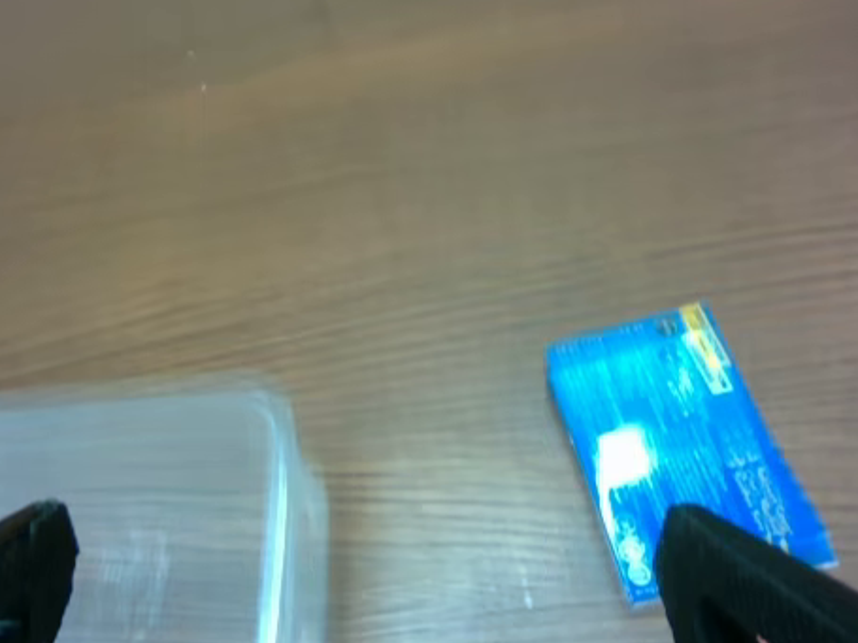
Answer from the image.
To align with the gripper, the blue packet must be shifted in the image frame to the left.
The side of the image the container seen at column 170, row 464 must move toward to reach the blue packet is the right.
